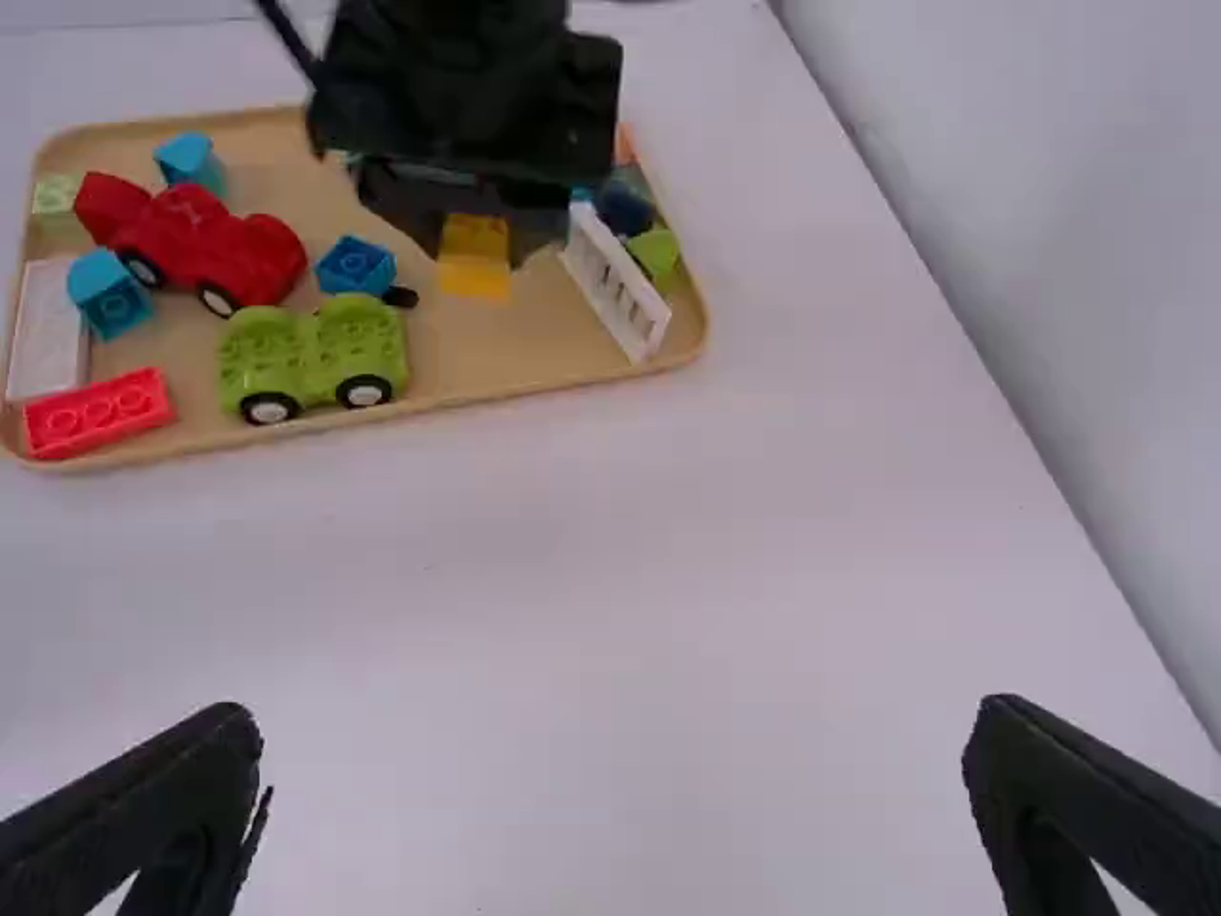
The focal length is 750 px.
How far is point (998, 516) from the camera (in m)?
0.409
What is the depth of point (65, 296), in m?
0.406
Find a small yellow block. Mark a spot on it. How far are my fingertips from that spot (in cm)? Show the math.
Where the fingertips would meet: pixel (618, 741), depth: about 9.5 cm
Small yellow block: pixel (472, 258), depth: about 32.3 cm
Forward = object depth - fingertip depth = 32.3 - 9.5 = 22.8 cm
Right of the fingertips: about -6.1 cm
Down from the fingertips: about -12.5 cm
Total distance = sqrt(forward^2 + right^2 + down^2) = sqrt(22.8^2 + (-6.1)^2 + (-12.5)^2) = 26.7 cm
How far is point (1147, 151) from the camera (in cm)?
36.6
